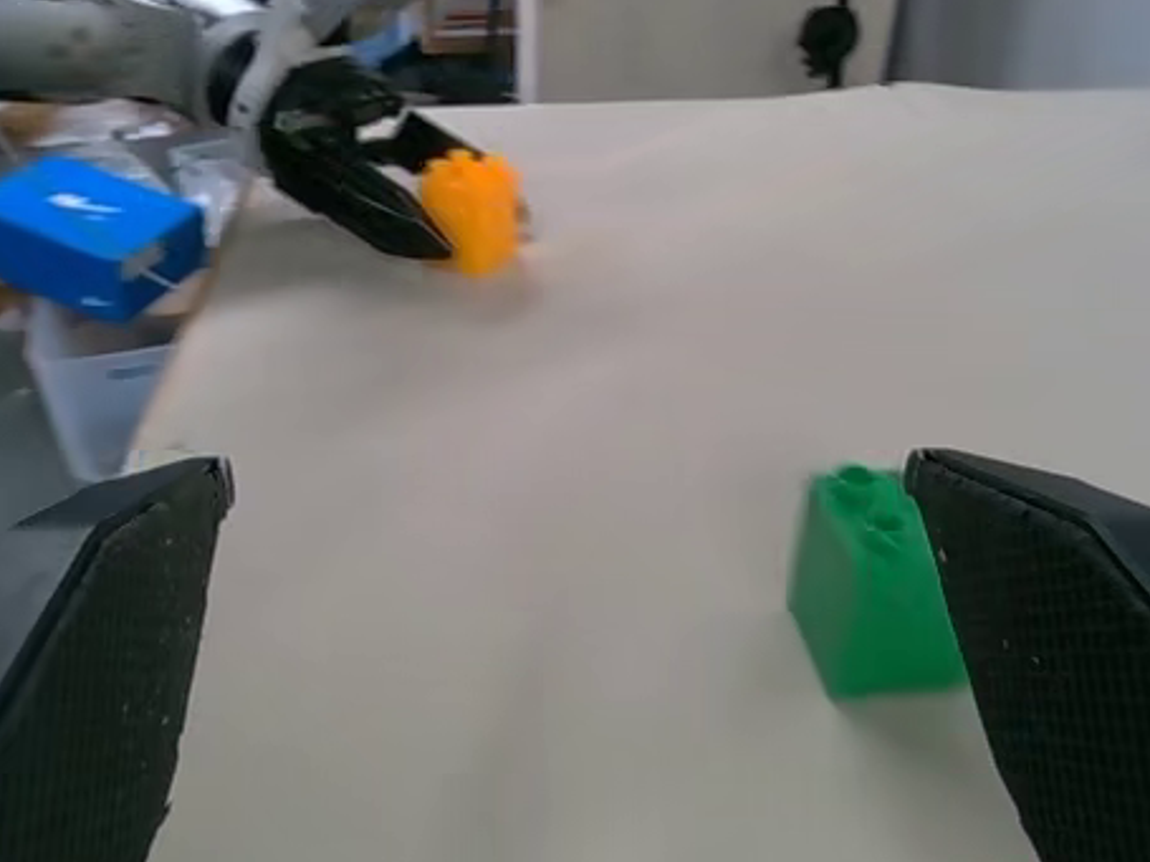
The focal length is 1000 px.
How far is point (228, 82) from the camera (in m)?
0.43
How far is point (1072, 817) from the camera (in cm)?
7.4
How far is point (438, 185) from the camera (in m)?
0.39
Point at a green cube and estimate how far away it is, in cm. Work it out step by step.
Location: (865, 592)
Edges: (831, 473), (892, 690)
Size in pixels = sqrt((892 - 831)**2 + (690 - 473)**2) = 225 px
Physical size ~ 4.8 cm
Depth = focal length * physical size / size in pixels = 1000 * 4.8 / 225 = 21.3 cm
